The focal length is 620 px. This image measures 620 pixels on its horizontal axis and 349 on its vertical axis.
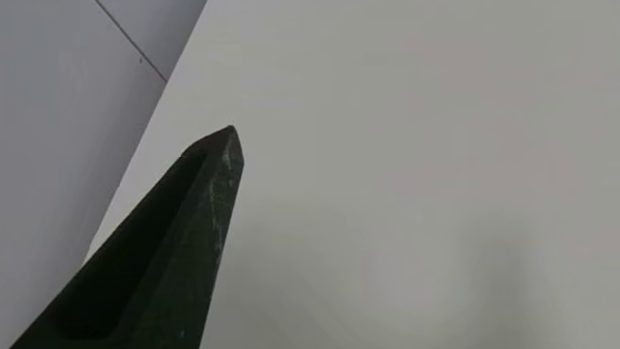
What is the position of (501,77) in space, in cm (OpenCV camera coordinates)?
(8.6, -4.3, 26.4)

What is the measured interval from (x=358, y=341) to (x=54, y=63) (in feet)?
0.591

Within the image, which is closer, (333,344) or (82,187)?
(333,344)

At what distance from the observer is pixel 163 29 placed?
353mm

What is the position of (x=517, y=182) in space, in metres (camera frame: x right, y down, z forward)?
(0.083, 0.003, 0.234)

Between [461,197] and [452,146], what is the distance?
2.5cm

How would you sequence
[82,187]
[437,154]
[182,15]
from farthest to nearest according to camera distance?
[182,15] > [82,187] > [437,154]

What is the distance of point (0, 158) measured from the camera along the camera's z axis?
0.271 meters

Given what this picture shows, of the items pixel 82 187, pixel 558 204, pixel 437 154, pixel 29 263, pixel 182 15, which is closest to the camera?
pixel 558 204

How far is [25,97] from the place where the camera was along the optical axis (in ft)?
0.917

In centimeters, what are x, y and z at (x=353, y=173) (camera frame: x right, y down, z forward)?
(2.0, 0.0, 26.5)

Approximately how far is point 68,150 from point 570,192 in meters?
0.222

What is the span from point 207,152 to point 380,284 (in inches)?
5.30

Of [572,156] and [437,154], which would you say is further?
[437,154]

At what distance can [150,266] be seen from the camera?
90mm

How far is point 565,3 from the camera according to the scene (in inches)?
10.74

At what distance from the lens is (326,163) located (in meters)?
0.273

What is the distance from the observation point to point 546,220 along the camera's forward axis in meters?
0.222

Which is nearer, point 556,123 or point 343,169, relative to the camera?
point 556,123

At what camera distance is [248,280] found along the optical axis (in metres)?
0.256

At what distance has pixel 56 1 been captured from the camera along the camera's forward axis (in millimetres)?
289

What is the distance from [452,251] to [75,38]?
19.6 centimetres
